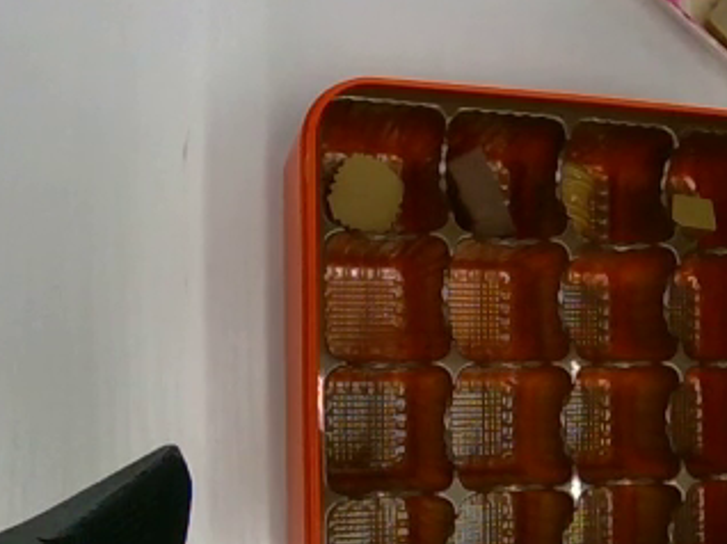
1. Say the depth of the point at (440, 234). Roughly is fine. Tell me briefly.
The depth is 32 centimetres.
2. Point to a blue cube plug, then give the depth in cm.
I can't spot any blue cube plug.
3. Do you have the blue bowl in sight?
No
